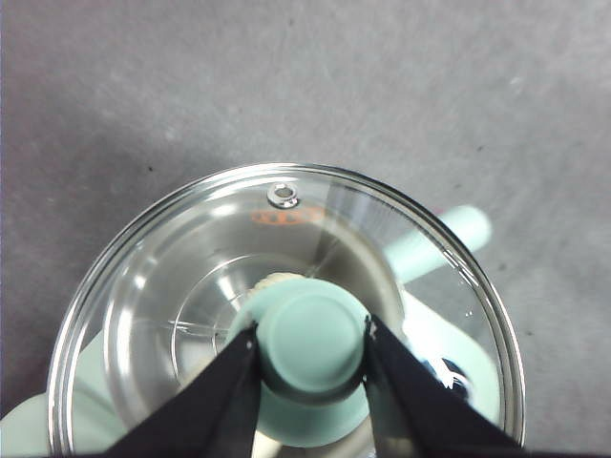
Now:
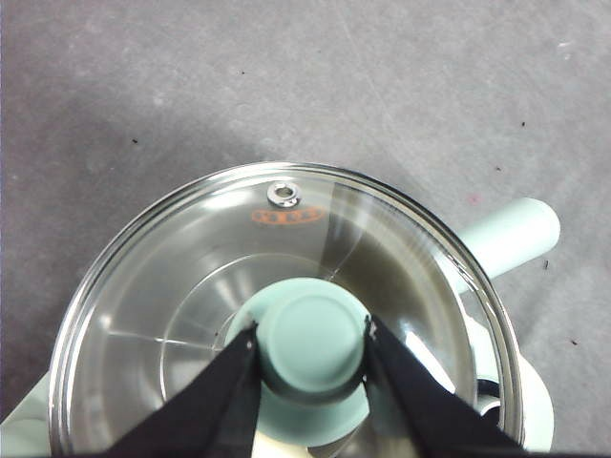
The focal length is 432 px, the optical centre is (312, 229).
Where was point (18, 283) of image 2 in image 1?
[53, 287]
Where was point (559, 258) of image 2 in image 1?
[514, 261]
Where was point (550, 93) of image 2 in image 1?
[503, 121]
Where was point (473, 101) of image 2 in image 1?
[436, 130]
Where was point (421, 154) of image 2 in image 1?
[392, 175]
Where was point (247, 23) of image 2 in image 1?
[244, 71]
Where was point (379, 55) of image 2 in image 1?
[355, 94]
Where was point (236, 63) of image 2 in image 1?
[235, 103]
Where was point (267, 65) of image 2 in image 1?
[261, 104]
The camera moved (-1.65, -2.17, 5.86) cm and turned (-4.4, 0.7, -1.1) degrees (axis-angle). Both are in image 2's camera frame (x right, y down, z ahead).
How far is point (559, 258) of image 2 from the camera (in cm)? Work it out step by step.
In image 1: (514, 261)
Lens distortion: small
With the camera's turn undone = (514, 261) rotated by (4.4, -0.7, 1.1) degrees = (507, 231)
Disparity in x = 507 - 559 = -52 px
Pixels from centre = 507 - 312 = 195 px
Depth = (focal length * move right - pixels from centre * move ahead) / disparity = (432 * (-1.65) - 195 * 5.86) / (-52) = (-712.8 - 1142.7) / (-52) = -1855.5 / (-52) = 35.7 cm
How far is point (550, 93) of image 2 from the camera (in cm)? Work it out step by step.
In image 1: (503, 121)
Lens distortion: small
With the camera's turn undone = (503, 121) rotated by (4.4, -0.7, 1.1) degrees = (503, 89)
Disparity in x = 503 - 550 = -47 px
Pixels from centre = 503 - 312 = 191 px
Depth = (focal length * move right - pixels from centre * move ahead) / disparity = (432 * (-1.65) - 191 * 5.86) / (-47) = (-712.8 - 1119.26) / (-47) = -1832.06 / (-47) = 39.0 cm
